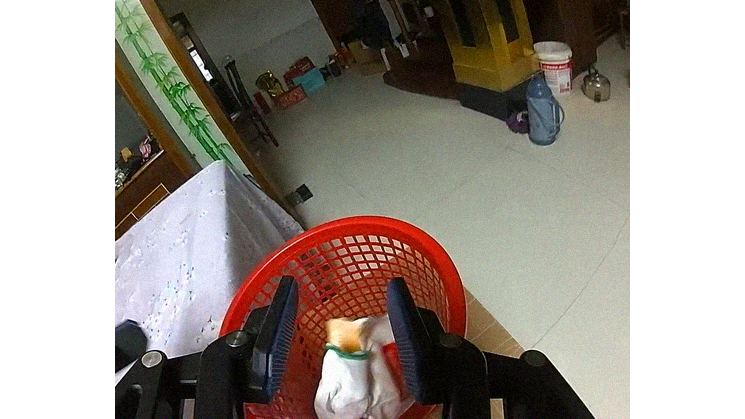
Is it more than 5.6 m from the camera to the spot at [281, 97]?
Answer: no
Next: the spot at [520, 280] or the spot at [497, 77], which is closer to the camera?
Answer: the spot at [520, 280]
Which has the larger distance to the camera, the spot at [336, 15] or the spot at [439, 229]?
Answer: the spot at [336, 15]
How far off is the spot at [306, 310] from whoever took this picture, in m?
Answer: about 0.29 m
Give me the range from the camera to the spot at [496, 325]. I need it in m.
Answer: about 0.31 m
